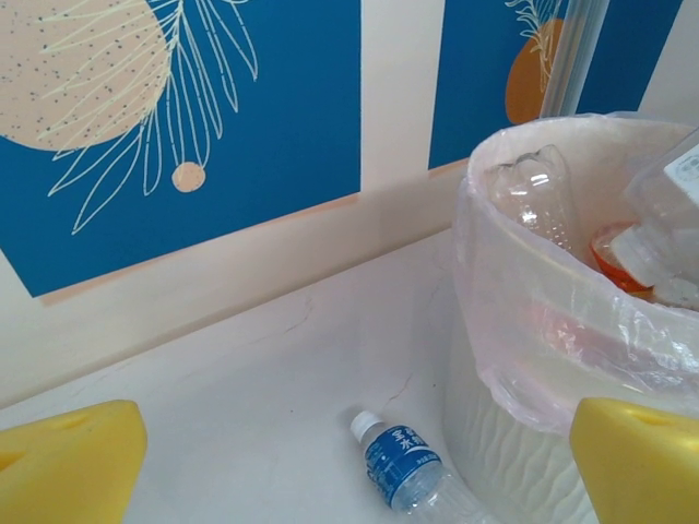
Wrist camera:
Query: Two claims: the bottle @ (409, 474) is to the left of the white label @ (683, 171), or the bottle @ (409, 474) is to the right of the white label @ (683, 171), from the camera's view. Which direction appears in the false claim: left or right?
Result: right
Query: A cursor meant for the white label @ (683, 171) was placed on the bottle @ (409, 474) by mistake. Which direction, as seen in this photo, corrects it: left or right?
Result: right
Query: Picture a shutter sliding down over the image from the top. Which gets covered first: the bottle @ (409, 474) or the white label @ (683, 171)?
Result: the white label
